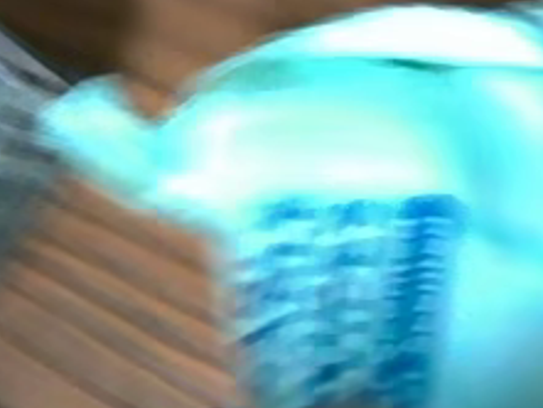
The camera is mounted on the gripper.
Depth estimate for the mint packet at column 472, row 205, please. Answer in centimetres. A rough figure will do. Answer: 7
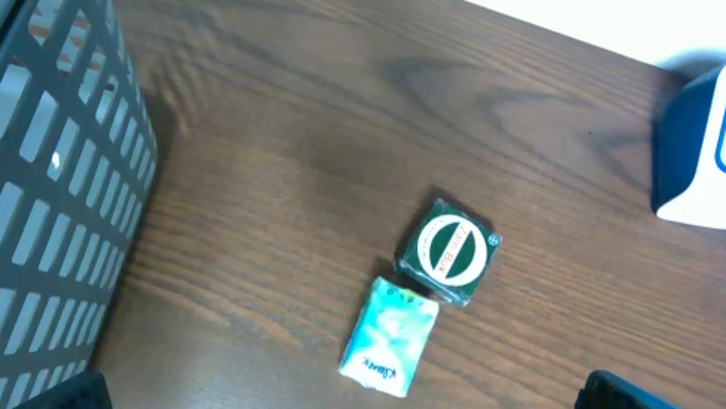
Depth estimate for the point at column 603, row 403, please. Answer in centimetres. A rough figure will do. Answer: 9
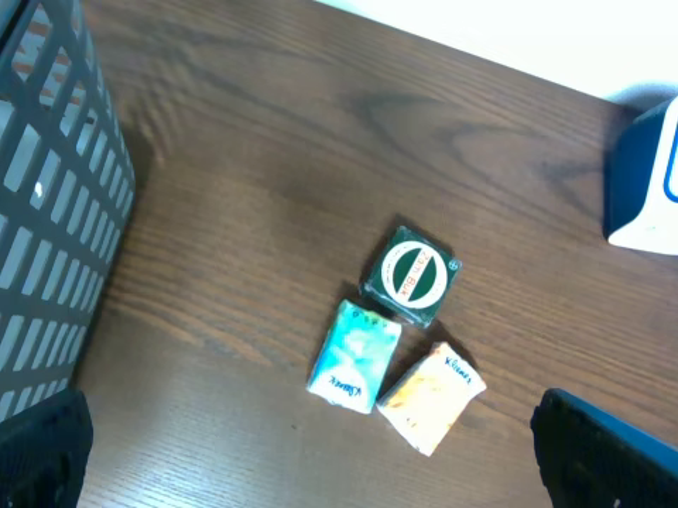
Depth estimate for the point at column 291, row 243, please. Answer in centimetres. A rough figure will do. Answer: 40
